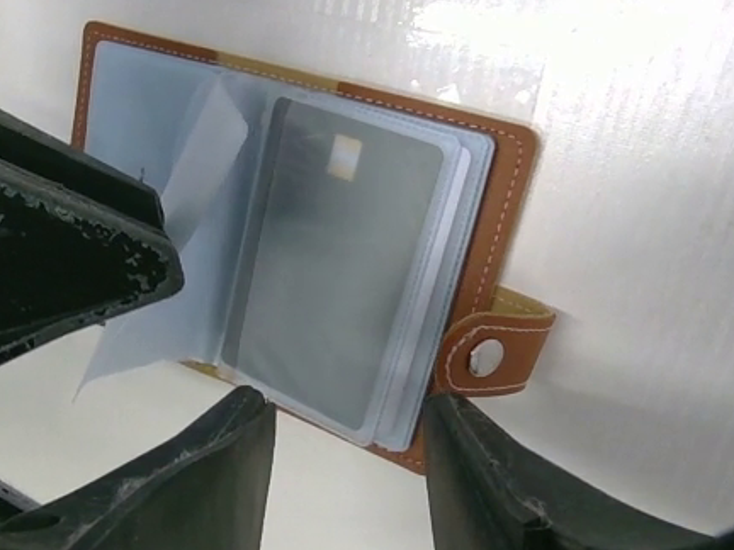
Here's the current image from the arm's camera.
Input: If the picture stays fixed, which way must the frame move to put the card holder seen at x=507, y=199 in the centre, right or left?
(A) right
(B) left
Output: A
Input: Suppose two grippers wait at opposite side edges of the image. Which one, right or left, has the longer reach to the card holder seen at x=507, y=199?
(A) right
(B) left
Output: B
